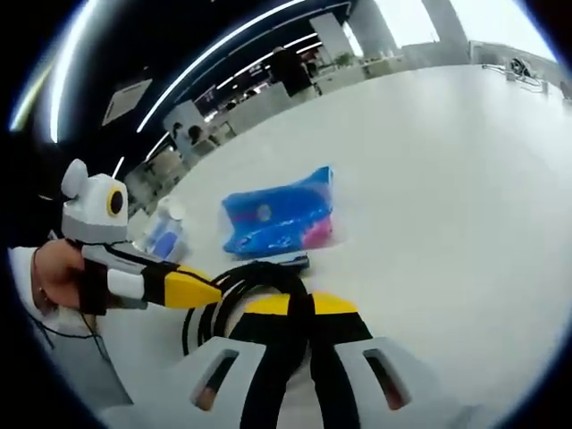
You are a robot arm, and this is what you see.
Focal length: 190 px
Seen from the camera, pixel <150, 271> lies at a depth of 10.9 cm.
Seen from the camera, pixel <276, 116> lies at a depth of 90.4 cm.
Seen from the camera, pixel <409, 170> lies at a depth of 17.3 cm.
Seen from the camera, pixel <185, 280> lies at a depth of 12.0 cm.
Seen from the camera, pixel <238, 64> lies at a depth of 368.0 cm.
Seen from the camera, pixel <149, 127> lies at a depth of 371.4 cm.
